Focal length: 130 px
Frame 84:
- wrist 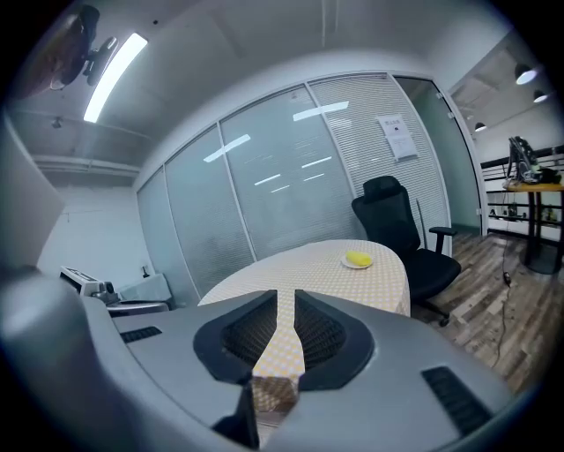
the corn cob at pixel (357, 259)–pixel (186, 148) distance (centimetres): 212
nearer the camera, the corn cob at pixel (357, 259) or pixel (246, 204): corn cob at pixel (357, 259)
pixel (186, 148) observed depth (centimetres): 137
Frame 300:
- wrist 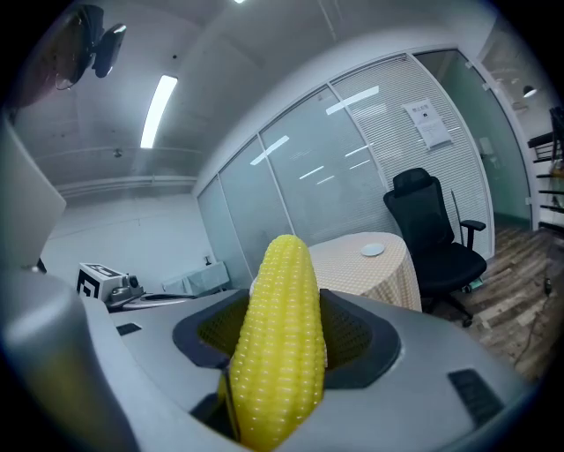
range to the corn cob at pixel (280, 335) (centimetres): 7
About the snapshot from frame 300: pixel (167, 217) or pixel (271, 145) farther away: pixel (167, 217)
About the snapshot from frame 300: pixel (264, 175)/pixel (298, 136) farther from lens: pixel (264, 175)
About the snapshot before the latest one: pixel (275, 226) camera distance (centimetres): 126
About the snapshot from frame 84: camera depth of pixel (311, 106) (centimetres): 106
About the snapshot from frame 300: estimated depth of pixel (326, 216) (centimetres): 137
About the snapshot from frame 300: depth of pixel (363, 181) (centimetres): 112
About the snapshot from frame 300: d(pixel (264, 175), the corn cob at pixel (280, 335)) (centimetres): 177
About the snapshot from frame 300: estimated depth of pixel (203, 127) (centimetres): 200
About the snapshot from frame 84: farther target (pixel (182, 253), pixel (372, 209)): pixel (182, 253)
